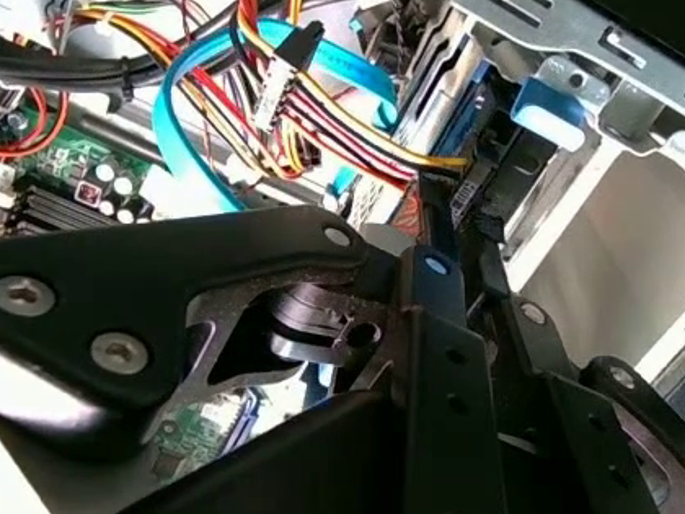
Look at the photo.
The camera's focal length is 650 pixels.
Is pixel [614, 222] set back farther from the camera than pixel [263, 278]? Yes
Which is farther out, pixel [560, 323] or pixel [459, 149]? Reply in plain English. Of pixel [560, 323] and pixel [459, 149], the more distant from the viewpoint is pixel [560, 323].
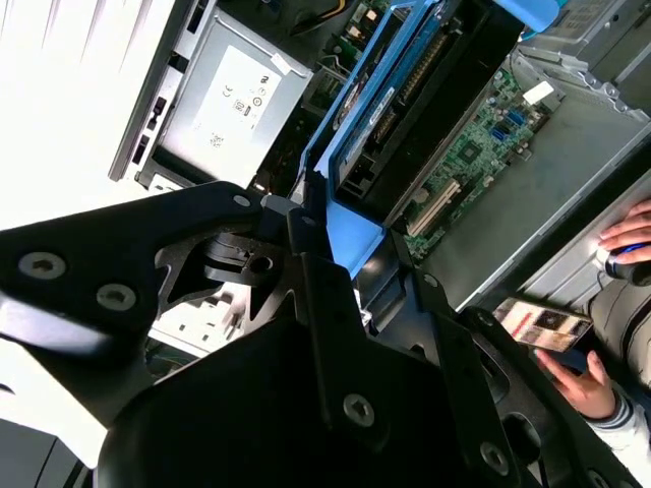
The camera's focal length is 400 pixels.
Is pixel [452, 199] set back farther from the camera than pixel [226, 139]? Yes
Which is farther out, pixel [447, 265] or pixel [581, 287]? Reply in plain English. Of pixel [447, 265] and pixel [581, 287], the more distant from the viewpoint is pixel [581, 287].
